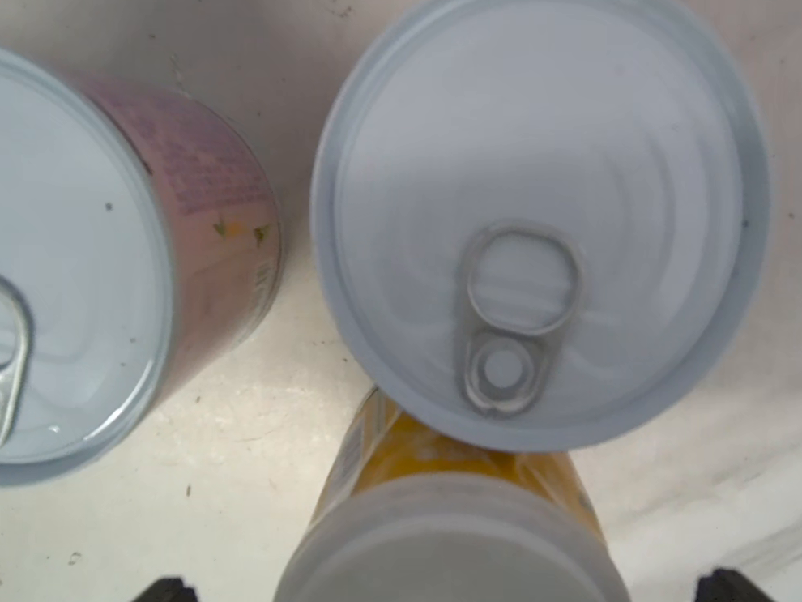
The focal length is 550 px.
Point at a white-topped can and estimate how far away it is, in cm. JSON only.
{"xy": [540, 184], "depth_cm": 9.1}
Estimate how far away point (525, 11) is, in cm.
8.6
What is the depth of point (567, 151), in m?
0.090
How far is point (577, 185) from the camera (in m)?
0.091
